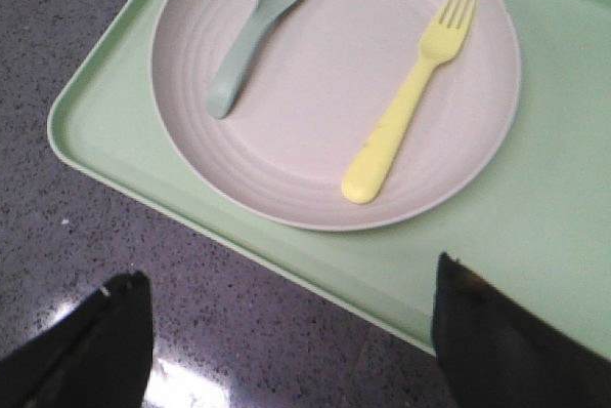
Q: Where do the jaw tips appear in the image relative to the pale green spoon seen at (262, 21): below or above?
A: Below.
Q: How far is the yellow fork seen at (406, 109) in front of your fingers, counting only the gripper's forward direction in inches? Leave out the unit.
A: 8.2
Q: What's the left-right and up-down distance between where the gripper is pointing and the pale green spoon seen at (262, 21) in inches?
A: 0.7 left, 1.7 up
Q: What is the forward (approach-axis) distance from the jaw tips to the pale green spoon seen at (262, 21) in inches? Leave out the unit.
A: 10.5
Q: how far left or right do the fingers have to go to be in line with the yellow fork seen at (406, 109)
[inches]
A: 2.9 right
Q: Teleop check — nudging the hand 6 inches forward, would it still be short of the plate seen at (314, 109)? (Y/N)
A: Y.
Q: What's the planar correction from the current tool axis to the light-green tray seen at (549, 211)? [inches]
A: 6.0 right, 2.2 down
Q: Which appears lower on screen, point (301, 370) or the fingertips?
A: Point (301, 370).
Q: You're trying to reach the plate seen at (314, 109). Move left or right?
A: right
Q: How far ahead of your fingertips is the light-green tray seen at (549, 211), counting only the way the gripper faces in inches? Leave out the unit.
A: 6.8
